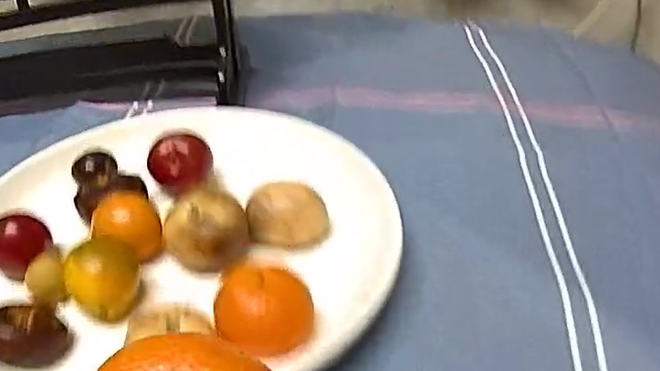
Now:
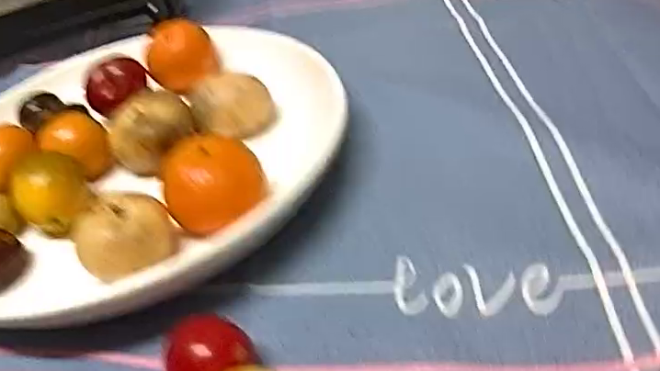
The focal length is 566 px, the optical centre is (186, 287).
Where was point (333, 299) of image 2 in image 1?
out of view
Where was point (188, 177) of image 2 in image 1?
[242, 303]
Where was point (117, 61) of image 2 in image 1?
[180, 136]
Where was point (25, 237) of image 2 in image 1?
[70, 314]
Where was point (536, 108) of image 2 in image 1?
[576, 266]
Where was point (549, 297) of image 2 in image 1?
out of view
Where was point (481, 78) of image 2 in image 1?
[530, 222]
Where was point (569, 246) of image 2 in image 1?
out of view
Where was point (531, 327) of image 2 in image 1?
out of view
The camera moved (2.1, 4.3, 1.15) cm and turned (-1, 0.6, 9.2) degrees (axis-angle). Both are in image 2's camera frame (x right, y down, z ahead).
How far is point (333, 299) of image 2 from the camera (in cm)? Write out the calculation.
Same point in image 1: out of view, so can't triangulate
Depth ≈ 20.7 cm
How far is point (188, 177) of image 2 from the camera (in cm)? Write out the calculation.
Same point in image 1: (242, 303)
Lens distortion: small
With the camera's turn undone = (242, 303) rotated by (1, -0.6, -9.2) degrees = (237, 284)
Disparity in y = 284 - 177 = 107 px
Pixels from centre = 284 - 287 = -3 px
Depth = (focal length × move down - pixels from centre × move ahead) / disparity = (566 × 4.3 - (-3) × 1.15) / 107 = (2433.8 - (-3.45)) / 107 = 2437.25 / 107 = 22.8 cm
